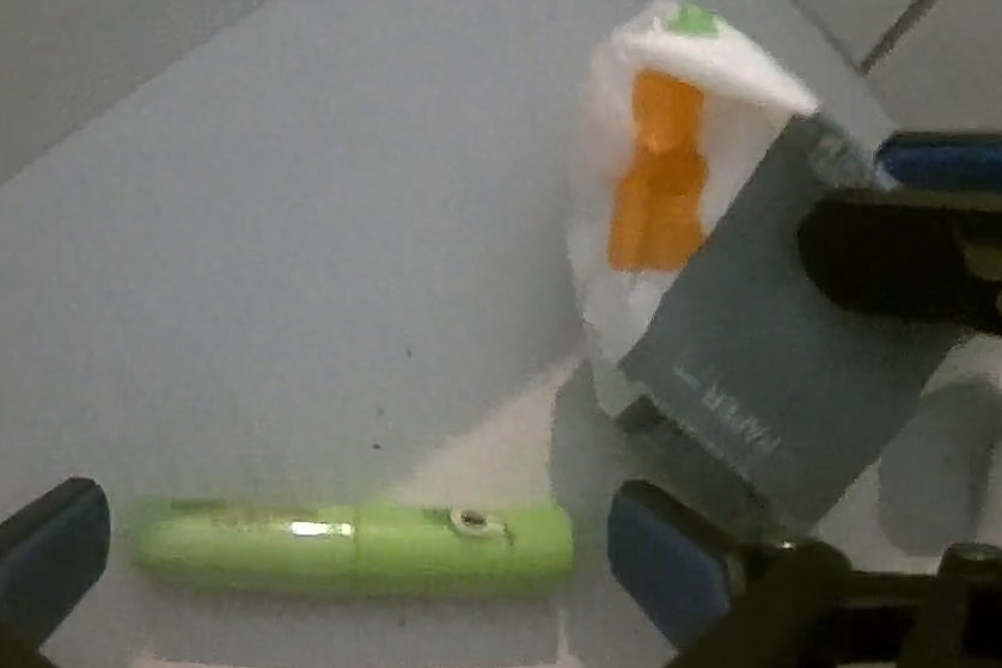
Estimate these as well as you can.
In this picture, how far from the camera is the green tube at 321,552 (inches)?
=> It's 5.8 in away.
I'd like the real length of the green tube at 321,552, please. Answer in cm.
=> 7.6 cm end to end.
